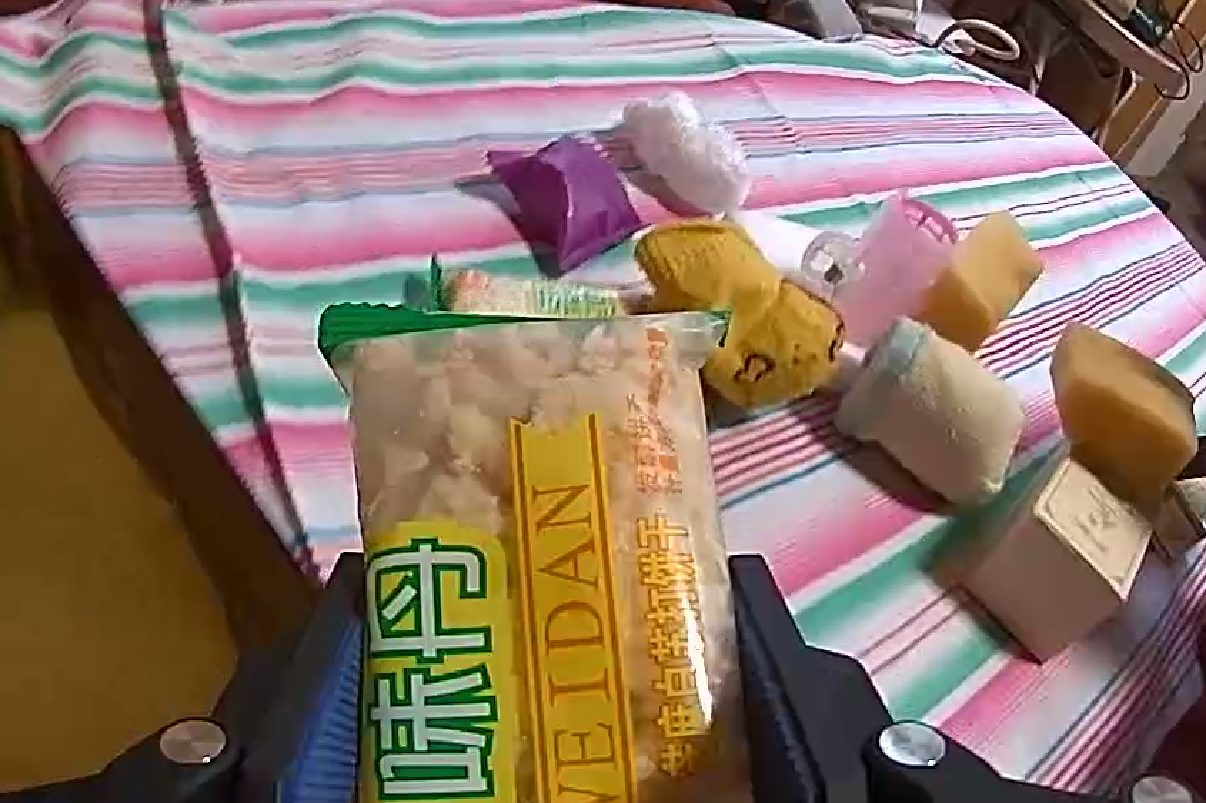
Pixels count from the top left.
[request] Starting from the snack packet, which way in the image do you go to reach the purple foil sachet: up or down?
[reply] up
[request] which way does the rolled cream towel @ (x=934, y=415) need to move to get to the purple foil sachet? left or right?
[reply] left
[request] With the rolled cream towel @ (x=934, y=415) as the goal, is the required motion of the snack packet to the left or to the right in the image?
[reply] right
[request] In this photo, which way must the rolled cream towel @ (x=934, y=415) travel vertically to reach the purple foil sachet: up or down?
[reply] up
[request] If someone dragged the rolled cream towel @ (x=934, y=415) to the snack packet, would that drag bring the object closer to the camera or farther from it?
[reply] closer
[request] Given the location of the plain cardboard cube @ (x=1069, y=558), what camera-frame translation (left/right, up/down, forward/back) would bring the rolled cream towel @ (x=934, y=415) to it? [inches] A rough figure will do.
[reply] right by 2 inches; down by 2 inches; back by 2 inches
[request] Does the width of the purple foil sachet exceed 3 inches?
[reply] no
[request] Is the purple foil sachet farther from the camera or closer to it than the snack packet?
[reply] farther
